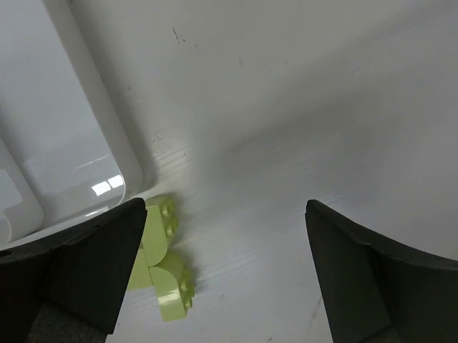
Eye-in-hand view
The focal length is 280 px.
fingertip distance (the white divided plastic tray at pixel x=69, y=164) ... 6in
